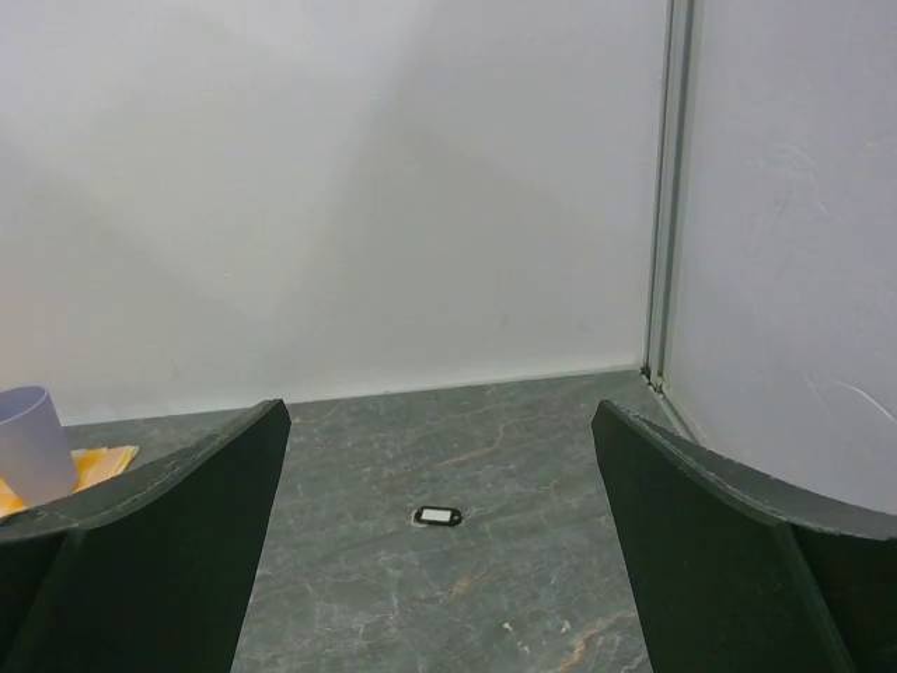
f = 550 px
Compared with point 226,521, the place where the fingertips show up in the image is higher.
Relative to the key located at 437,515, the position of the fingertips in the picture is higher.
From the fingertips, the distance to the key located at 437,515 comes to 44.7 cm.
